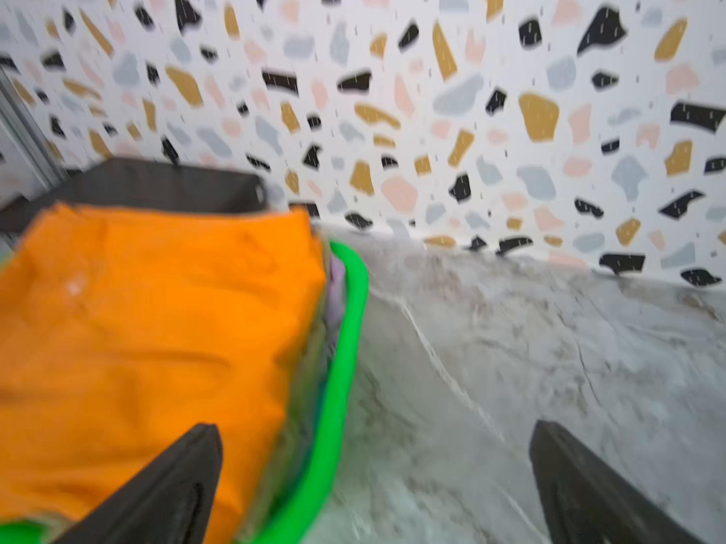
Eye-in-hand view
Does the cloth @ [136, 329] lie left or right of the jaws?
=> I'd say left.
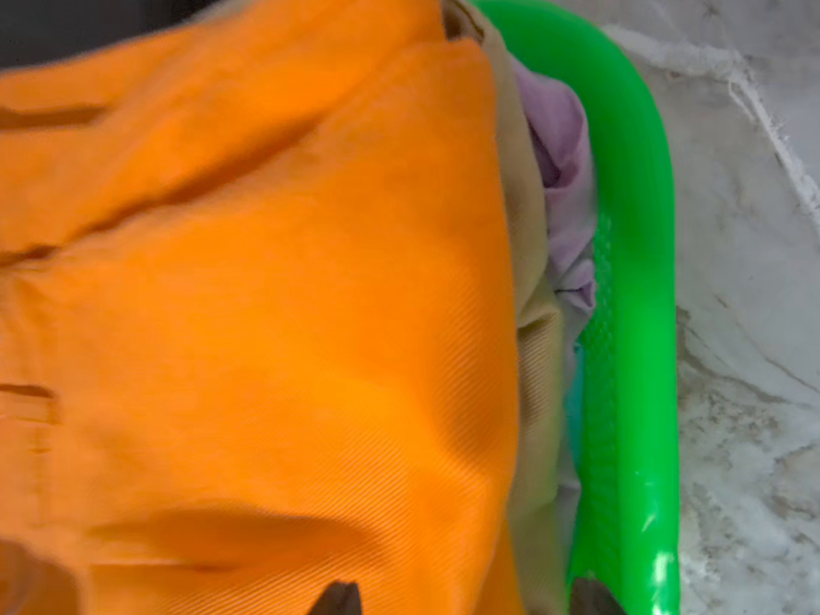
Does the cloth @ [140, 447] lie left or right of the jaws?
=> I'd say left.
